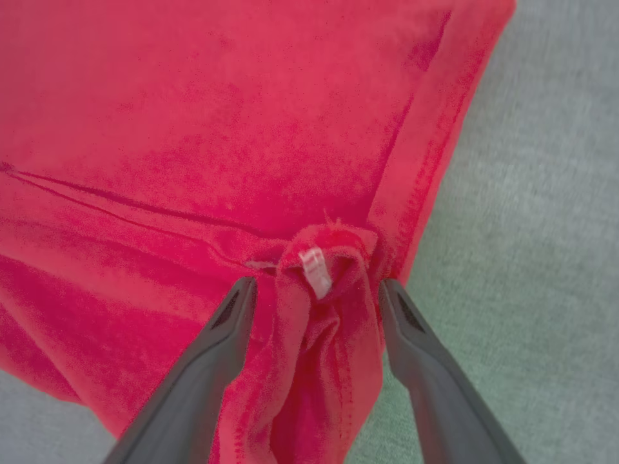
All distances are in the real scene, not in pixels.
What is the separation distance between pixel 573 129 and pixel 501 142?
0.03 metres

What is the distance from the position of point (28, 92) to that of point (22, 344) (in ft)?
0.41

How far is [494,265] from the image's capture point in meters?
0.13

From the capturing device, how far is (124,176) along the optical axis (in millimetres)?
145

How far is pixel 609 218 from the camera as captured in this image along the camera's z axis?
12.1 centimetres

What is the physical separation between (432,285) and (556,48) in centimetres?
11.1

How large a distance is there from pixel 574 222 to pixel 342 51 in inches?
4.64

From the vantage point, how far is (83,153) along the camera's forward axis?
0.488 feet

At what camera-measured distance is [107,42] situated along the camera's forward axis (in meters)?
0.15

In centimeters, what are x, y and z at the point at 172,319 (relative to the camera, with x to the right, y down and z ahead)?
(-5.8, 3.7, 13.4)

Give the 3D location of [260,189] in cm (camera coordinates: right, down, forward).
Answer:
(-2.1, -1.8, 13.7)

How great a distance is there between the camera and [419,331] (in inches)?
3.21

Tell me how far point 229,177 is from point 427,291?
3.79 inches

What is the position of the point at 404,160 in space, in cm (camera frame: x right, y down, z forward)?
(3.6, -2.7, 12.2)

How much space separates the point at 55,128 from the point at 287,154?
0.387ft

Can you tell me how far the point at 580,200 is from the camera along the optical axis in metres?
0.12

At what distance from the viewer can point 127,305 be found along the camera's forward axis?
138 mm

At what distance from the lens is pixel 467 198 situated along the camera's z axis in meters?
0.13

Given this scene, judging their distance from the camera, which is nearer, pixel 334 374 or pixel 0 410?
pixel 334 374
